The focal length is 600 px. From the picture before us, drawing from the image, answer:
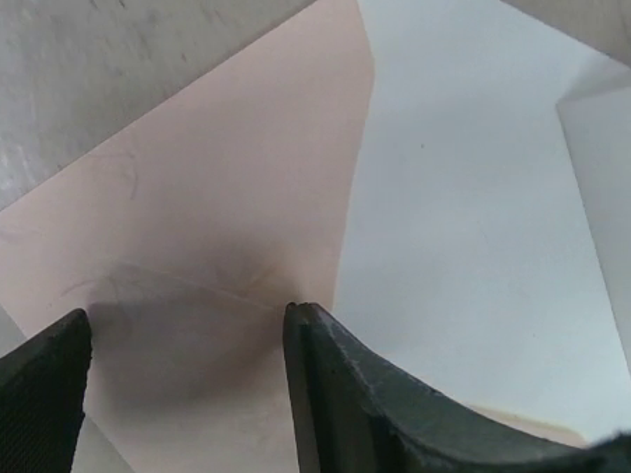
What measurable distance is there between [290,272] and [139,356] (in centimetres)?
4.4

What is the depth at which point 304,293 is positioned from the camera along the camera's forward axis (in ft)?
0.514

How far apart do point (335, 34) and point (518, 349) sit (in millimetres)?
99

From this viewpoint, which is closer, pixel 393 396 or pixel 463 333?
pixel 393 396

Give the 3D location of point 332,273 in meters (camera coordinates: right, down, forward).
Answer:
(0.004, 0.009, 0.157)

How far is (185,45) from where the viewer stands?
0.443 ft

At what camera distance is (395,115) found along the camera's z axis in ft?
0.494

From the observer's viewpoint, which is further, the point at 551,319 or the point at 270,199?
the point at 551,319

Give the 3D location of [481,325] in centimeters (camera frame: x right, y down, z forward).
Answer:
(4.4, 2.4, 17.0)

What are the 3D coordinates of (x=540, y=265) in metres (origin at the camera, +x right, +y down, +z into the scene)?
(0.059, 0.007, 0.170)

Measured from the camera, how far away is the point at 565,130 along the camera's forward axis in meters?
0.162

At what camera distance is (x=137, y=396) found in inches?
6.05

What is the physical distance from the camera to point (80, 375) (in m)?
0.127

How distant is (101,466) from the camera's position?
0.157 meters

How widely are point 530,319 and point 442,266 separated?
31 mm

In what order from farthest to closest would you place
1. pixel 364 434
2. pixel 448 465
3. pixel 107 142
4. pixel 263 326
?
pixel 263 326, pixel 107 142, pixel 364 434, pixel 448 465

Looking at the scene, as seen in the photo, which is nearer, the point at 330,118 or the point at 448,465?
the point at 448,465

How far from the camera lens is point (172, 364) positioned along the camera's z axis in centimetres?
15.4

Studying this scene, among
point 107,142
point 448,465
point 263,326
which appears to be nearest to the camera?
point 448,465

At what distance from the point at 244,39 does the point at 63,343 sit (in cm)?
7.9

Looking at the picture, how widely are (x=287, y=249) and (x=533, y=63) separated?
0.076 metres

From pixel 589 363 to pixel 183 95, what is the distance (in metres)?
0.134

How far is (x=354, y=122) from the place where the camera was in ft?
0.487
